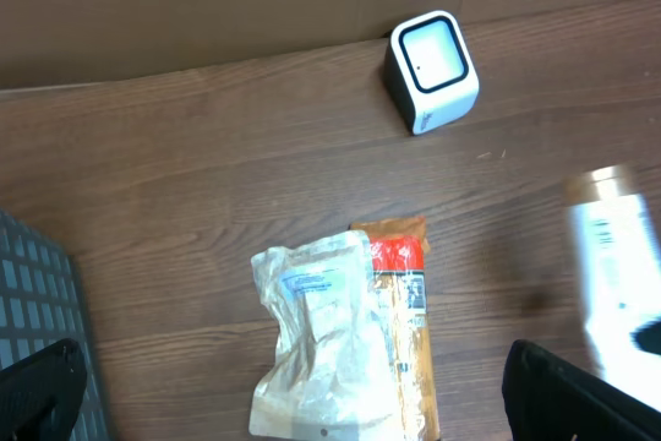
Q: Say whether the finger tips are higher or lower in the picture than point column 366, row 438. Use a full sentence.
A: The finger tips are higher in the picture.
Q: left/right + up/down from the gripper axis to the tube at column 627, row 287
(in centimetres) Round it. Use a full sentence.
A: The alignment correction needed for the tube at column 627, row 287 in the gripper's own frame is 28 centimeters right and 12 centimeters down.
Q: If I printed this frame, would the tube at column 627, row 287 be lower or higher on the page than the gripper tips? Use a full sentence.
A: In the frame, the tube at column 627, row 287 appears higher than the gripper tips.
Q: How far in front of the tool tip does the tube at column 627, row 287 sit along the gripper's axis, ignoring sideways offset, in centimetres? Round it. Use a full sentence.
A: To be level with the tube at column 627, row 287, the gripper must still advance 20 centimeters.
